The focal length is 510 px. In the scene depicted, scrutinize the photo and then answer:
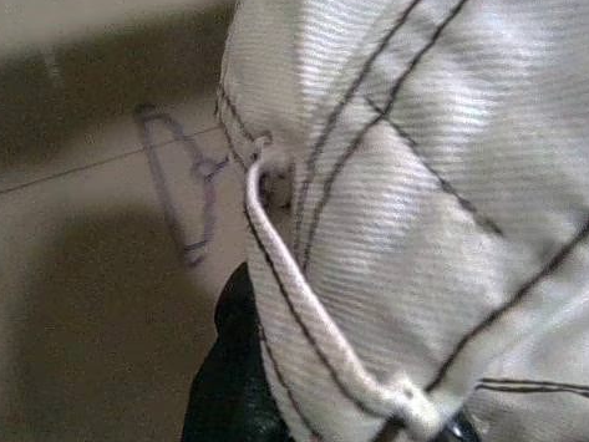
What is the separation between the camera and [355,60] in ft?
0.235

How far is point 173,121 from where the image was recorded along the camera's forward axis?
0.896m

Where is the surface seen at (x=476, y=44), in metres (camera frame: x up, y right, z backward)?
(0.022, 0.022, -0.065)

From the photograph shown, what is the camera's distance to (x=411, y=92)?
6.5cm

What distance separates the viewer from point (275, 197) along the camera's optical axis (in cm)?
7.1

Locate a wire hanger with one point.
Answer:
(184, 187)

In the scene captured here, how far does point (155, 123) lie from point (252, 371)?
883 millimetres

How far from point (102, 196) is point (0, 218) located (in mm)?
163

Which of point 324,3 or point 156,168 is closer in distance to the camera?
point 324,3

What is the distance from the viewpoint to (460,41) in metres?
0.066

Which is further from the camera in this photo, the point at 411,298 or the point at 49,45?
the point at 49,45

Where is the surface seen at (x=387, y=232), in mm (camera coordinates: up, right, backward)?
(-1, 11, -60)

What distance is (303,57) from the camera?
7.4 centimetres

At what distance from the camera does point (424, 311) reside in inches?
2.26

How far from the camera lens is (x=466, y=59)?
0.064m
